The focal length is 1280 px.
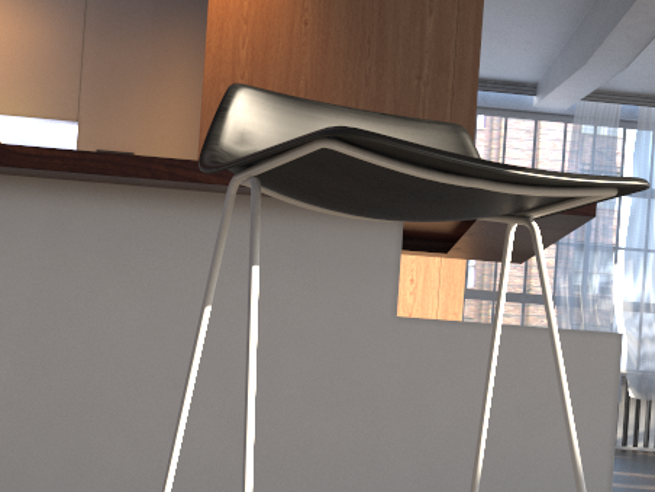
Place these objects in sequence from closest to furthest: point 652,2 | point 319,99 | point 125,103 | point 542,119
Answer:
point 319,99
point 125,103
point 652,2
point 542,119

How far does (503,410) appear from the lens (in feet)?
9.72

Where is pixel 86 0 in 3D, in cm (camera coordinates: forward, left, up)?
(579, 102, 103)

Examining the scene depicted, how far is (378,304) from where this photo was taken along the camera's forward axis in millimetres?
2991

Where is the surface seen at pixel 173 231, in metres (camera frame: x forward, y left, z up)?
(3.01, 0.35, 0.03)

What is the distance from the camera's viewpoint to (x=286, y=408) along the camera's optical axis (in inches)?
117

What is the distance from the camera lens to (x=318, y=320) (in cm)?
299

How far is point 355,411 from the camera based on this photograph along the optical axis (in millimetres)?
2963

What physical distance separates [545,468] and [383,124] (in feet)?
5.14

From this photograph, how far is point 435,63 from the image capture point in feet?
17.0

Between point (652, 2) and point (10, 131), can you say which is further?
point (652, 2)

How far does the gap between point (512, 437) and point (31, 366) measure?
1109mm

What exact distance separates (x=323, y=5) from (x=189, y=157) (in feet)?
3.13

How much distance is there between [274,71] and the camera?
519cm

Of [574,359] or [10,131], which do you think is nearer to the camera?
[574,359]

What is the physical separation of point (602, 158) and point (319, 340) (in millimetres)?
11885

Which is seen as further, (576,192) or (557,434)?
(557,434)

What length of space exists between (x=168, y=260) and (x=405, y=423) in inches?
25.8

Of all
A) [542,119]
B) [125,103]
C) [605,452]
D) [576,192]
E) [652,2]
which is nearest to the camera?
[576,192]

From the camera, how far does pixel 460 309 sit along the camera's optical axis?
16.7 ft

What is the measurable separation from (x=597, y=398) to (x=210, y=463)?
914mm

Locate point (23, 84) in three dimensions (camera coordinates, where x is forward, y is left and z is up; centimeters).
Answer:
(575, 128, 67)

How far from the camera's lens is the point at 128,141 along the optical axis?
5.73 m
